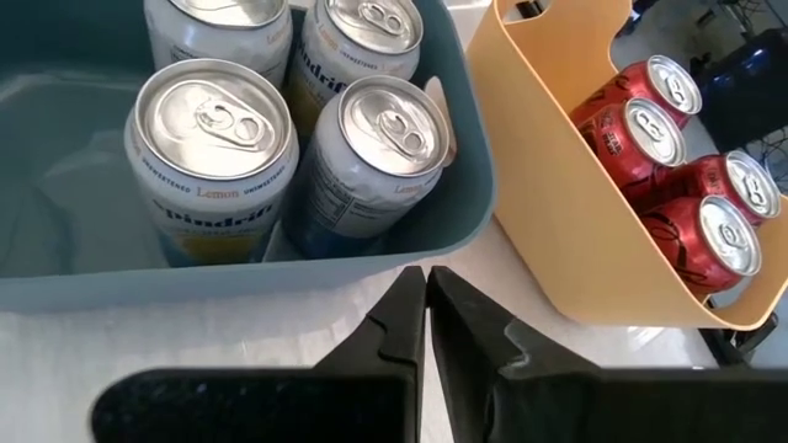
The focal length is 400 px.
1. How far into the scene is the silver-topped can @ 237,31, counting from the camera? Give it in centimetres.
~16.4 centimeters
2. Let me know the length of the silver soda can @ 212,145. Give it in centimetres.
~8.4 centimeters
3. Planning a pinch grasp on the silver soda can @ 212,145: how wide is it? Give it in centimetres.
~5.6 centimeters
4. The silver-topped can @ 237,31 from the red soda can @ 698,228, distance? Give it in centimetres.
~28.3 centimeters
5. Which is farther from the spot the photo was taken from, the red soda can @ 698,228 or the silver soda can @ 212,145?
The red soda can
